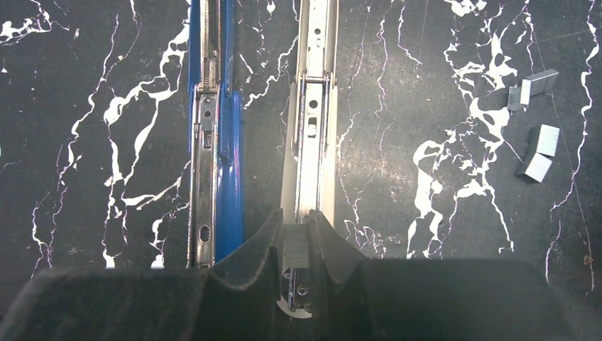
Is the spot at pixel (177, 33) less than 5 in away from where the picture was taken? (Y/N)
N
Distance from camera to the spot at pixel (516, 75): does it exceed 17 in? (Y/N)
N
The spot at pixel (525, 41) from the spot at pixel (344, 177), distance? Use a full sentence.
The direct distance between the spot at pixel (525, 41) and the spot at pixel (344, 177) works out to 6.3 in.
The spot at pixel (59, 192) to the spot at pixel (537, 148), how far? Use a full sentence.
From the spot at pixel (59, 192) to the spot at pixel (537, 148) it is 12.6 in.
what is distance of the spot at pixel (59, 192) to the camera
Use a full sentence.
The spot at pixel (59, 192) has a depth from the camera of 8.2 in.
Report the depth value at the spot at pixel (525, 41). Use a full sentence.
The range from the camera to the spot at pixel (525, 41) is 8.4 in.
